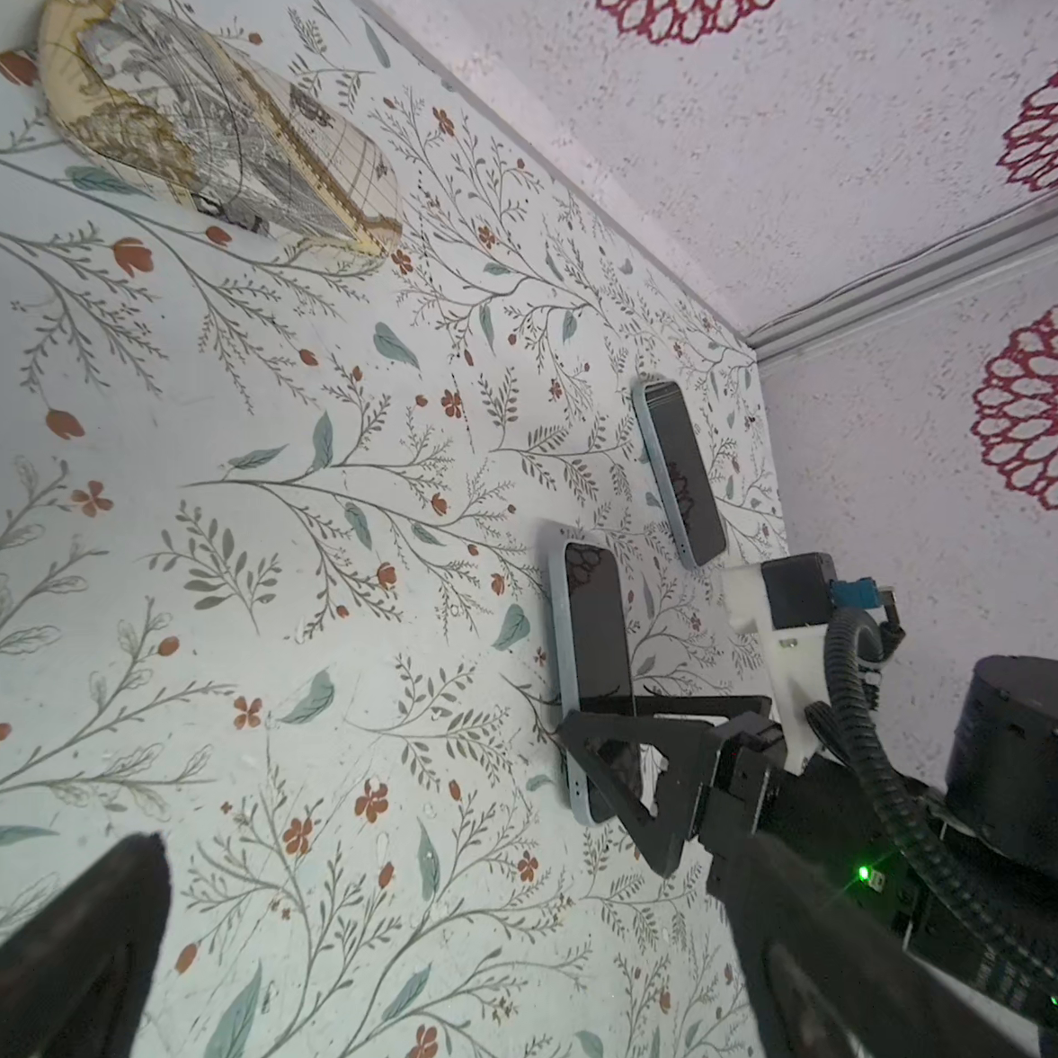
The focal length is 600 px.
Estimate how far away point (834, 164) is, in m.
0.56
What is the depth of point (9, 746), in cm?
18.3
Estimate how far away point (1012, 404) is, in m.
0.60
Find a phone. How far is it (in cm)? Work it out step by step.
Position in the image: (670, 436)
Edge pixels: (652, 381), (707, 562)
Span in the image = √((707 - 652)² + (562 - 381)²) = 189 px
True span ≈ 14.5 cm
Distance from the camera = focal length · true span / span in the image = 600 · 14.5 / 189 = 46.0 cm
